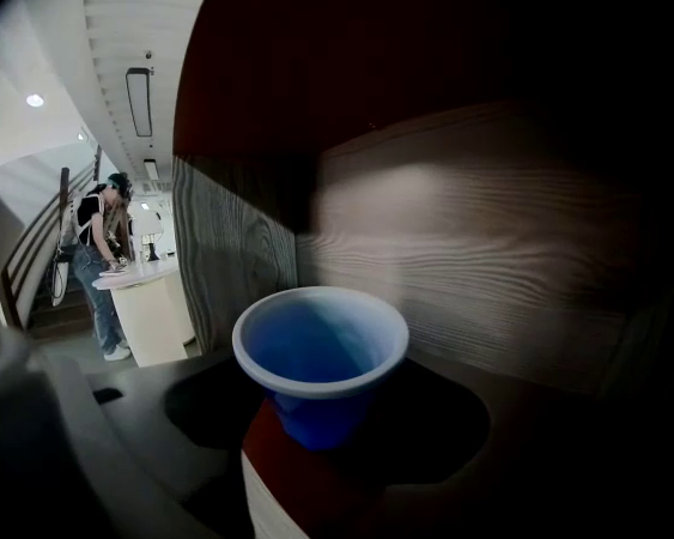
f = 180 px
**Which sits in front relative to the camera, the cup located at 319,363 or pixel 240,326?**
pixel 240,326

